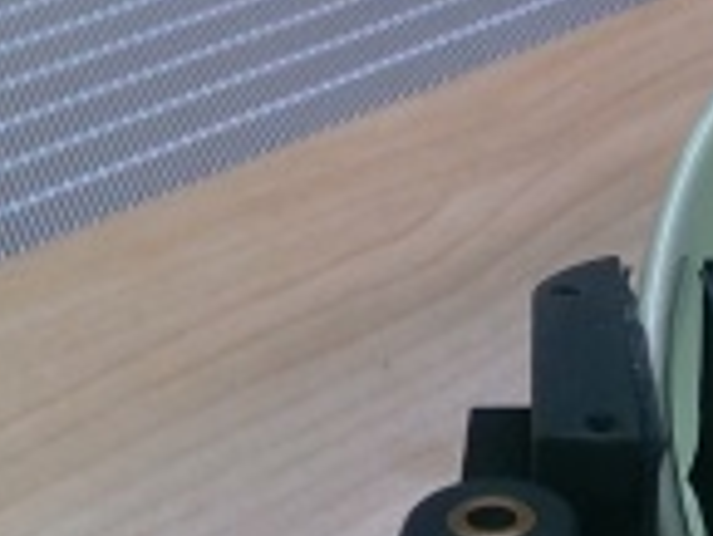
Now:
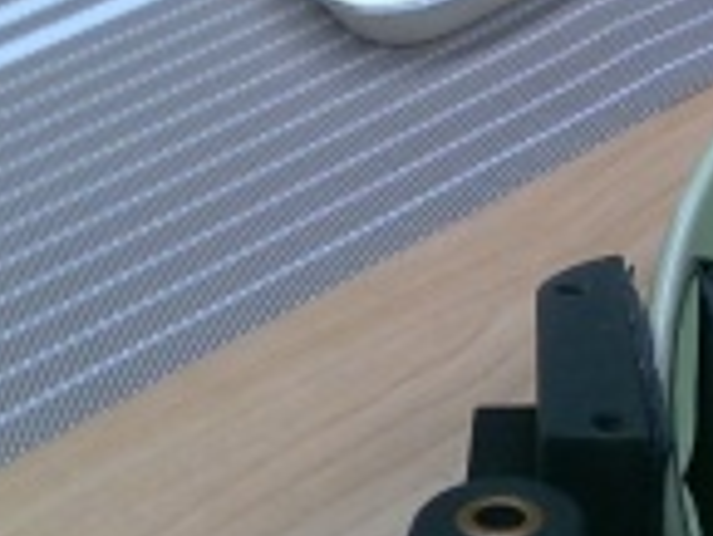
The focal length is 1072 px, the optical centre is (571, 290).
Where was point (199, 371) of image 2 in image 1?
[115, 226]
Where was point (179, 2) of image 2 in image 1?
out of view
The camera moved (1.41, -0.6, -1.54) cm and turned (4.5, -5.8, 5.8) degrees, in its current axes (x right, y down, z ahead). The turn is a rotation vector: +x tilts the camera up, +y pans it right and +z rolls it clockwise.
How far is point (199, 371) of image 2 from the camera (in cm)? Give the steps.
Match in image 1: (115, 226)
Lens distortion: small
With the camera's turn undone = (115, 226) rotated by (-4.5, 5.8, -5.8) degrees = (238, 350)
Parallax in x = 238 − 199 = 39 px
Pixels from centre = 238 − 571 = -333 px
Depth = (focal length × move right − pixels from centre × move ahead) / parallax = (1072 × 1.41 − (-333) × (-1.54)) / 39 = (1511.52 − 512.82) / 39 = 998.7 / 39 = 25.6 cm
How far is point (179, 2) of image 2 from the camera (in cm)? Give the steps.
Match in image 1: out of view, so can't triangulate
Depth by eye ≈ 35.2 cm
